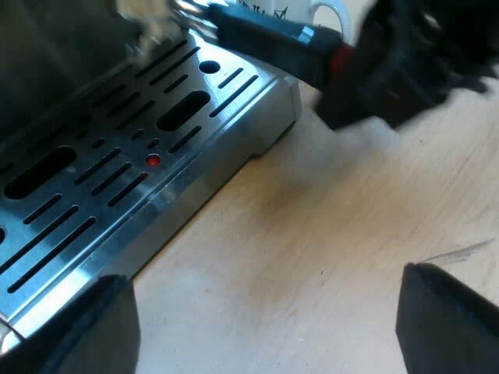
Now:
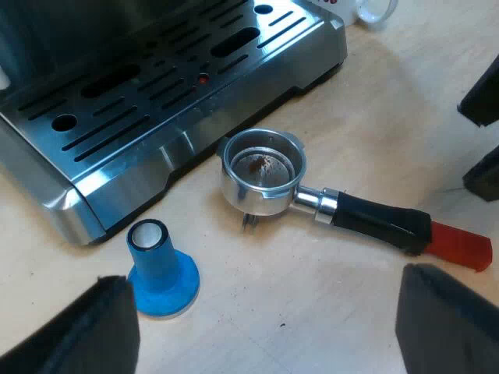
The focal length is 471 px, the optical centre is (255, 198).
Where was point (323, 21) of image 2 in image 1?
[276, 79]
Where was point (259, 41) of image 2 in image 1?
[210, 108]
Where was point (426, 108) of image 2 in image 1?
[389, 164]
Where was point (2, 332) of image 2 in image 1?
out of view
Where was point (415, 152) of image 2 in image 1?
[386, 217]
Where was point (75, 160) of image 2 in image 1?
[9, 290]
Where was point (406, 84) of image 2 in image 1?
[364, 137]
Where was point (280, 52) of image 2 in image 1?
[236, 121]
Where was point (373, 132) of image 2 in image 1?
[340, 197]
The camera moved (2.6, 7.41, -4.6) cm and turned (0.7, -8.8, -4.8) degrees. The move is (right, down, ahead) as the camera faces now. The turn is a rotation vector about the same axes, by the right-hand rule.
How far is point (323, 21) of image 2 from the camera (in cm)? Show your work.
In image 1: (276, 79)
Lens distortion: small
Without the rotation = (276, 79) rotated by (-0.7, 8.8, 4.8) degrees = (359, 88)
Parallax in y = 88 - 21 = 67 px
Pixels from centre = 88 - 198 = -110 px
Depth = (focal length * move down - pixels from centre * move ahead) / parallax = (471 * 7.41 - (-110) * (-4.6)) / 67 = (3490.11 - 506) / 67 = 2984.11 / 67 = 44.5 cm
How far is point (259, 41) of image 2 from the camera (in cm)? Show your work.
In image 1: (210, 108)
Lens distortion: small
Without the rotation = (210, 108) rotated by (-0.7, 8.8, 4.8) degrees = (290, 114)
Parallax in y = 114 - 41 = 73 px
Pixels from centre = 114 - 198 = -84 px
Depth = (focal length * move down - pixels from centre * move ahead) / parallax = (471 * 7.41 - (-84) * (-4.6)) / 73 = (3490.11 - 386.4) / 73 = 3103.71 / 73 = 42.5 cm
